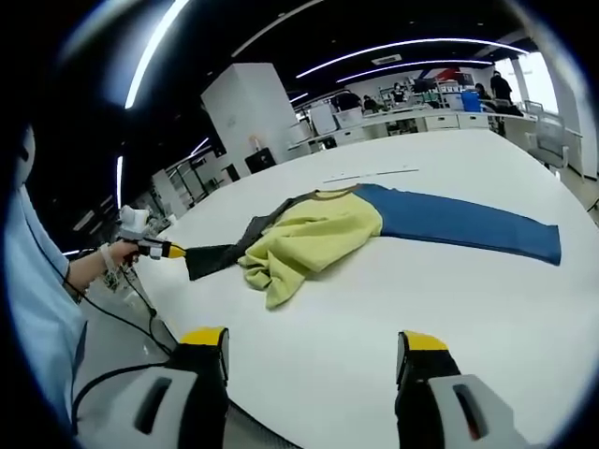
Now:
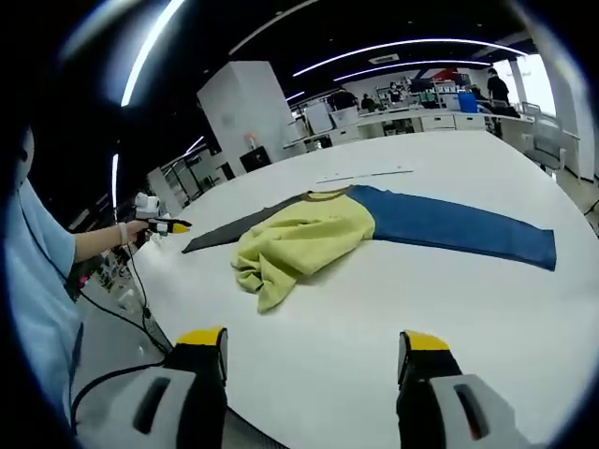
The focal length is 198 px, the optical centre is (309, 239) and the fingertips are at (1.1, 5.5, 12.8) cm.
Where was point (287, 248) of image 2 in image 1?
[296, 245]
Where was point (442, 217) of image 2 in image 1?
[448, 214]
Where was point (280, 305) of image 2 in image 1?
[288, 302]
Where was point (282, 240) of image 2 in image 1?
[290, 238]
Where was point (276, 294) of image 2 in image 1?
[285, 291]
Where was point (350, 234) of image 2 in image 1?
[358, 231]
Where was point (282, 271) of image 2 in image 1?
[290, 268]
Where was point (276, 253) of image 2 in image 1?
[284, 251]
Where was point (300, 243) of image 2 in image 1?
[308, 240]
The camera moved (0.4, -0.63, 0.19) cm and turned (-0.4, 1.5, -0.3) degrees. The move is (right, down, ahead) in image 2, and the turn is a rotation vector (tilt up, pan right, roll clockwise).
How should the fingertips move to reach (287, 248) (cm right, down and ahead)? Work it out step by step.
Same point in image 1: (296, 245)
Lens distortion: small
With the camera's turn undone = (296, 245) rotated by (0.4, -1.5, 0.3) degrees = (291, 244)
Parallax in x = 291 - 287 = 4 px, too small to triangulate
Depth: about 27.3 cm
Right of the camera = (x - centre x) * depth / focal length = (287 - 309) * 27.3 / 198 = -3.0 cm
Down from the camera = (y - centre y) * depth / focal length = (248 - 239) * 27.3 / 198 = 1.2 cm
From the fingertips = (right, down, depth) - fingertips = (-3.0, 1.2, 27.3) - (1.1, 5.5, 12.8) = (-4.1, -4.3, 14.5) cm
Between the fingers? no
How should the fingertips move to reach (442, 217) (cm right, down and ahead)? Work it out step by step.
Same point in image 1: (448, 214)
Lens distortion: too large to triangulate
Depth: about 25.8 cm
Right of the camera: about 20.8 cm
Down from the camera: about -3.5 cm
From the fingertips = (right, down, depth) - fingertips = (20.8, -3.5, 25.8) - (1.1, 5.5, 12.8) = (19.7, -9.0, 13.0) cm
Between the fingers? no
